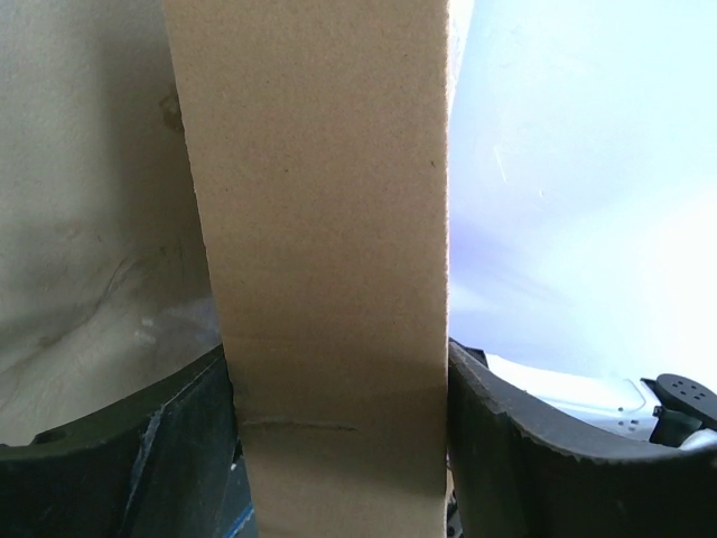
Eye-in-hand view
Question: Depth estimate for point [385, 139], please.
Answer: Point [385, 139] is at a depth of 0.088m.

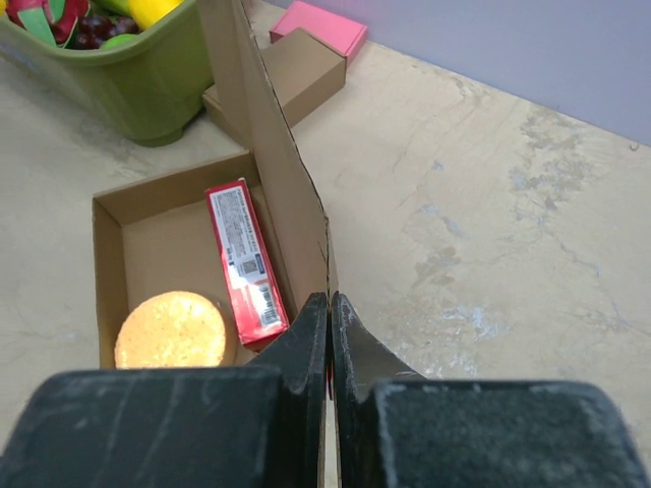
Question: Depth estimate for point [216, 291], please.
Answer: Point [216, 291] is at a depth of 0.457m.

